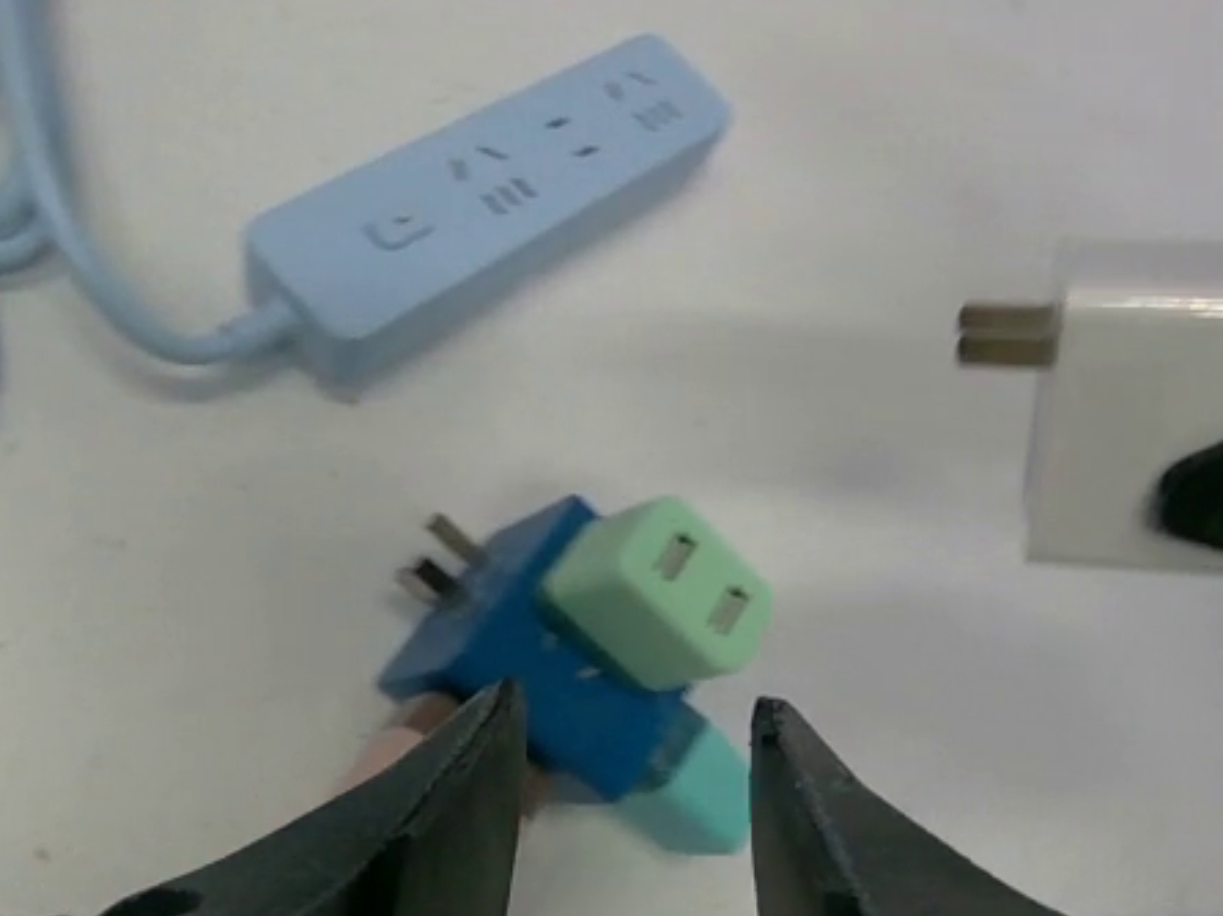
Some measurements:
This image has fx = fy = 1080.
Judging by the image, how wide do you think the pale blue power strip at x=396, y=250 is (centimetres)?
4.6 cm
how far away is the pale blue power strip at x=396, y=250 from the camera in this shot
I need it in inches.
11.5 in
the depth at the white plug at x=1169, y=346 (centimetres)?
16.8 cm
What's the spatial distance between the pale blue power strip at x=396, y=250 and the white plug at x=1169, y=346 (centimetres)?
20.5 cm
